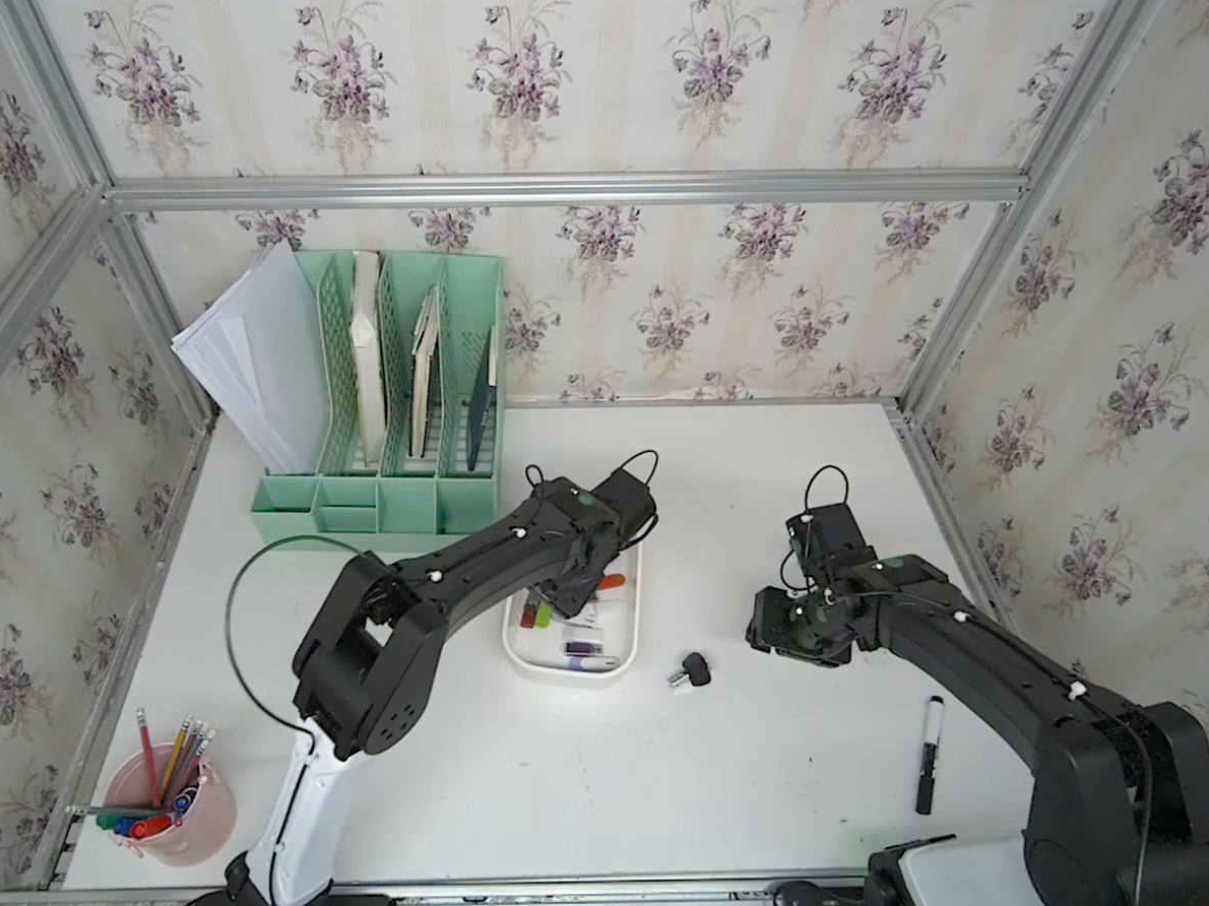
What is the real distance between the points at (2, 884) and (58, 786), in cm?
11.0
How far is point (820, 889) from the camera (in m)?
0.741
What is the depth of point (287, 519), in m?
1.008
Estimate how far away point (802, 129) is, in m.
0.945
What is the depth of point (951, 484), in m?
1.189
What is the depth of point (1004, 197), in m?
0.982
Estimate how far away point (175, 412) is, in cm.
119.5
